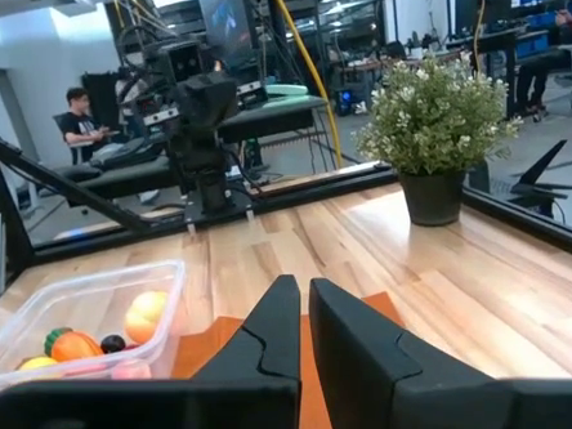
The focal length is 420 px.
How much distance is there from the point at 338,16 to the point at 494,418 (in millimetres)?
5091

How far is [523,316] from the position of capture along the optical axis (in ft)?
1.253

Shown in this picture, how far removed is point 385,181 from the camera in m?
0.802

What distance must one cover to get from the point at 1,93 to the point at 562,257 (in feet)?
17.367

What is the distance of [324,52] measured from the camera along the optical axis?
4.698 m

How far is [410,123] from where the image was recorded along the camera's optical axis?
512 millimetres

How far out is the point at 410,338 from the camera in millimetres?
73

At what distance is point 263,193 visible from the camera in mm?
813

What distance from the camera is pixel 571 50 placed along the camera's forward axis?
4.356m

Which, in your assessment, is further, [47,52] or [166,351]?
[47,52]

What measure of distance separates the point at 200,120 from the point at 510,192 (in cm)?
80.6

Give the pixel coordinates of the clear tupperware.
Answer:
(10, 345)

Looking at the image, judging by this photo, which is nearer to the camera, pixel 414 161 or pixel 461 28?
pixel 414 161

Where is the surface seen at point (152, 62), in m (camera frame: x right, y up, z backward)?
(-0.180, 0.204, -0.553)

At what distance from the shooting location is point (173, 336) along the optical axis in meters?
0.395

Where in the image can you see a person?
(84, 117)

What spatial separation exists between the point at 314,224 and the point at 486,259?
0.857 ft

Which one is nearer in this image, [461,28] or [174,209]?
[174,209]

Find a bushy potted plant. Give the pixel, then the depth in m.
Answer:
(438, 117), 0.500 m

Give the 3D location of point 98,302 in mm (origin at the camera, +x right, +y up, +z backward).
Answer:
(-226, -105, -485)
